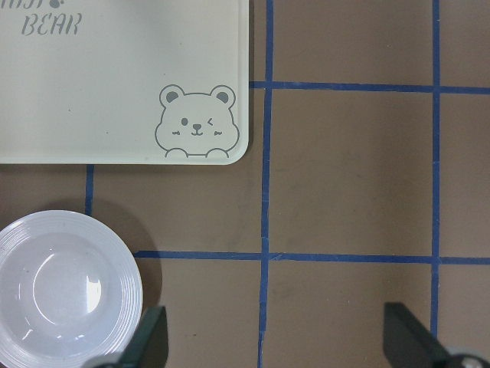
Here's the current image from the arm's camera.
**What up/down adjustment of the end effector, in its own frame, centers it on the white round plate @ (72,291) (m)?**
0.125 meters down.

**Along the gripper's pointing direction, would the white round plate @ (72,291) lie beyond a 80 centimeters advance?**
No.

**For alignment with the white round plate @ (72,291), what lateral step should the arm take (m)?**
0.252 meters to the left.

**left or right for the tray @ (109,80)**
Left.

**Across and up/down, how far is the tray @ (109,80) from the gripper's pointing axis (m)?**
0.204 meters to the left / 0.163 meters up.

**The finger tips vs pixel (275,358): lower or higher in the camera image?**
Higher.

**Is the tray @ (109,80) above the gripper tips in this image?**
Yes.

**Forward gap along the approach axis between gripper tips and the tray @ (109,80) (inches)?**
14.1 inches.

